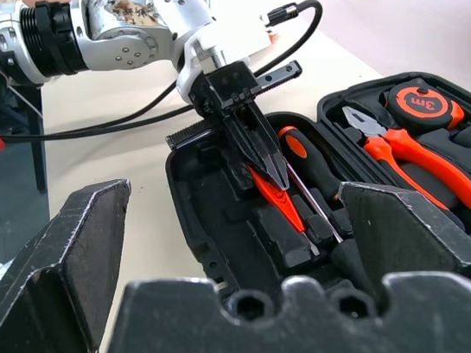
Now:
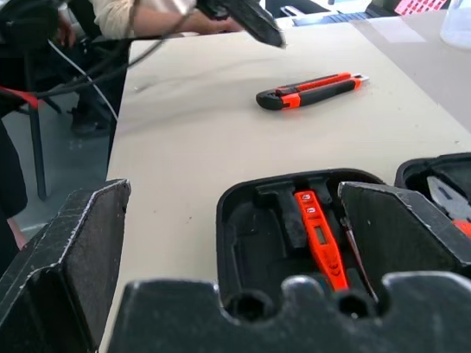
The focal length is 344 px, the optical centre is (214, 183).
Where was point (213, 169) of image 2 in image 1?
[152, 138]
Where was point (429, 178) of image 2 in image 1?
[344, 108]
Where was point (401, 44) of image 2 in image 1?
out of view
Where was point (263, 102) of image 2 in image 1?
hidden
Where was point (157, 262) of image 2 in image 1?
hidden
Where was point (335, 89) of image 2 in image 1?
hidden
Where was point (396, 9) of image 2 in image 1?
out of view
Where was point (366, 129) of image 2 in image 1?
hidden
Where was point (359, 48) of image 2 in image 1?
[264, 5]
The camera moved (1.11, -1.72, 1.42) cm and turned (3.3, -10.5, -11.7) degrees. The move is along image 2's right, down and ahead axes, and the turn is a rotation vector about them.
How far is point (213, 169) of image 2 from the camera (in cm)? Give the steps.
In image 1: (152, 138)
Lens distortion: small
Without the rotation = (152, 138) rotated by (-3.3, 10.5, 11.7) degrees = (224, 153)
Parallax in y = 153 - 169 = -16 px
Pixels from centre = 153 - 183 = -30 px
Depth = (focal length · move down - pixels from centre · move ahead) / parallax = (344 · (-1.72) - (-30) · 1.42) / (-16) = (-591.68 - (-42.6)) / (-16) = -549.08 / (-16) = 34.3 cm
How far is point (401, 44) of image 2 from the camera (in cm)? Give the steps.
In image 1: out of view, so can't triangulate
Estimated depth ≈ 53.9 cm
